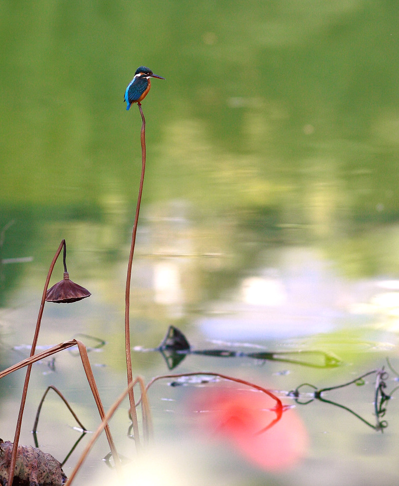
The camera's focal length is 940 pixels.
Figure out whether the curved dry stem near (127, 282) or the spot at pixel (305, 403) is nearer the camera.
The curved dry stem near (127, 282).

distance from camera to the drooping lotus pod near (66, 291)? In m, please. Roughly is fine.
1.88 m.

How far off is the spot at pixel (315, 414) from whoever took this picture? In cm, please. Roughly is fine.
283 cm.

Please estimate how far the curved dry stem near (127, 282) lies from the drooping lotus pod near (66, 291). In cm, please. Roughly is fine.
15 cm.

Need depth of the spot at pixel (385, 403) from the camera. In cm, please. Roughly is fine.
291 cm.

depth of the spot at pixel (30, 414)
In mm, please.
2806 mm.

